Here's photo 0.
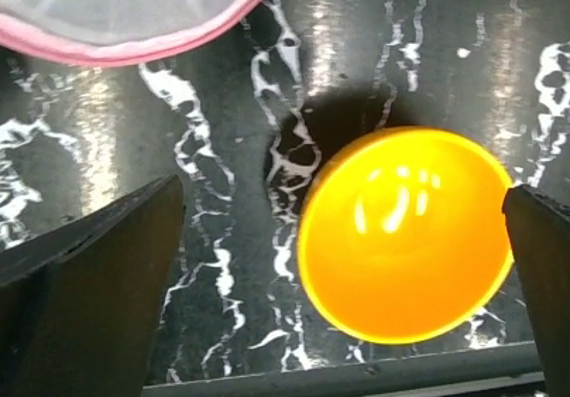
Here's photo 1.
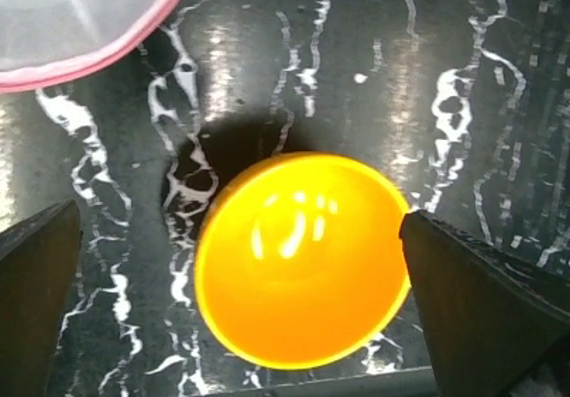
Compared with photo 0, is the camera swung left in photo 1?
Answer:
no
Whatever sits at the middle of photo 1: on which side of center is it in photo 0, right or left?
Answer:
right
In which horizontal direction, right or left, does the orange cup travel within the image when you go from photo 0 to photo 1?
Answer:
left
